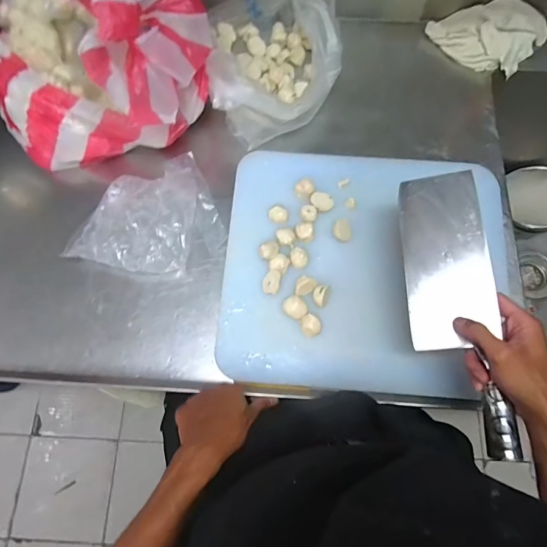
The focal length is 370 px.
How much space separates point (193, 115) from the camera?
56.6cm

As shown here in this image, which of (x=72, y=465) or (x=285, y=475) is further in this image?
(x=72, y=465)

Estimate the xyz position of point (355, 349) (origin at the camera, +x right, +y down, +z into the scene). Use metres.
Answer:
(0.113, 0.104, 0.510)

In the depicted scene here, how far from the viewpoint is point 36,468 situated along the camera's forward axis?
4.140ft

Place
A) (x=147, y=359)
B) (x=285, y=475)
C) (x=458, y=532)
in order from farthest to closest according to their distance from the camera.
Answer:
(x=147, y=359) > (x=285, y=475) > (x=458, y=532)

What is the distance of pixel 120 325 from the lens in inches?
20.64

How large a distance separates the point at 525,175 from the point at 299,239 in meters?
0.683

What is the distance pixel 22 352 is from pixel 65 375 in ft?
0.251

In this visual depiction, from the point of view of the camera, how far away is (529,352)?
0.361 m

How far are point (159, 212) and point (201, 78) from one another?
8.32 inches

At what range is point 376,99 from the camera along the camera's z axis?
657 millimetres

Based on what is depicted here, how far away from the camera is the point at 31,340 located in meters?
0.527

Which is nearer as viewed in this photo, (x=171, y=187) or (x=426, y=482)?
(x=426, y=482)

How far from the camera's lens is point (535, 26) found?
63.3 centimetres

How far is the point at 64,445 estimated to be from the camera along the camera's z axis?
131.1 centimetres

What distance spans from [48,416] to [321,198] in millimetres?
1300

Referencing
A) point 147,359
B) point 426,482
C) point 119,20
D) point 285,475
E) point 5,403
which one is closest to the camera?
point 426,482

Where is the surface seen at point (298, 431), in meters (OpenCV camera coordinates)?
(0.025, 0.160, 0.377)

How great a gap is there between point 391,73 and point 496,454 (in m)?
0.610

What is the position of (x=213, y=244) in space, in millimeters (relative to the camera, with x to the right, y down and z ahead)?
(-91, -44, 566)

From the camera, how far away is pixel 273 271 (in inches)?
19.87

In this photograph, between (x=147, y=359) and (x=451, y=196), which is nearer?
(x=451, y=196)

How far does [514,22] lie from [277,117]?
0.446 metres
